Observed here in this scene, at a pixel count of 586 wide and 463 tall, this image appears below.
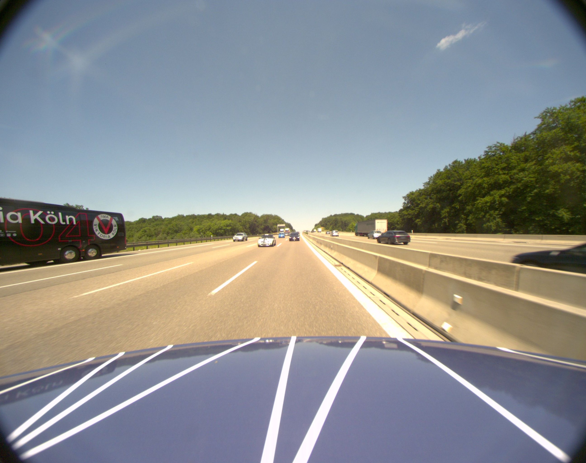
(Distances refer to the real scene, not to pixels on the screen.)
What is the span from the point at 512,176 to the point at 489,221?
986cm

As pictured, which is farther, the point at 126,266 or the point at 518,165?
the point at 518,165

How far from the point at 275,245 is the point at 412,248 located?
14.6 metres

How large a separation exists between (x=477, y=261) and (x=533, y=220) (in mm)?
40209

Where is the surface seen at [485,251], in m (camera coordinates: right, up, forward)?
(13.66, -1.25, 14.72)

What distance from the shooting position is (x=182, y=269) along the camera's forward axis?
9.98 metres

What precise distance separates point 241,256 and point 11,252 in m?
11.1

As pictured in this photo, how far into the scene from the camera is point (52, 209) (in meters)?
12.0

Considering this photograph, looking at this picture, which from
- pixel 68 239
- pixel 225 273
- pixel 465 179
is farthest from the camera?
pixel 465 179

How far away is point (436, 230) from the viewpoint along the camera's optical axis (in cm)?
7914

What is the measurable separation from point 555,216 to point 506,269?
1710 inches

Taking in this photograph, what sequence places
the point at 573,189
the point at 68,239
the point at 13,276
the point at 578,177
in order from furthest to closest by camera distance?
the point at 573,189 → the point at 578,177 → the point at 68,239 → the point at 13,276

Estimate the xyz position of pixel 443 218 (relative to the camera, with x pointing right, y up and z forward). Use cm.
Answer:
(5053, 500, 6953)

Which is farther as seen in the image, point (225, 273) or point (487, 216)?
point (487, 216)

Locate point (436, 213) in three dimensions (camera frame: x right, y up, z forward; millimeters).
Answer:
(50360, 7272, 72941)

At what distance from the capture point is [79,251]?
1325 cm

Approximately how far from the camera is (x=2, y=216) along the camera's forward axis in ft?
32.5

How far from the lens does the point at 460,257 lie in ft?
38.8

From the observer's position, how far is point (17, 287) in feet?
23.5

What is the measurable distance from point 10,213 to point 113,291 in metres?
9.85

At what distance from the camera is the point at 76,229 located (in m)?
13.0

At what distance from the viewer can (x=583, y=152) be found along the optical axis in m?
31.8
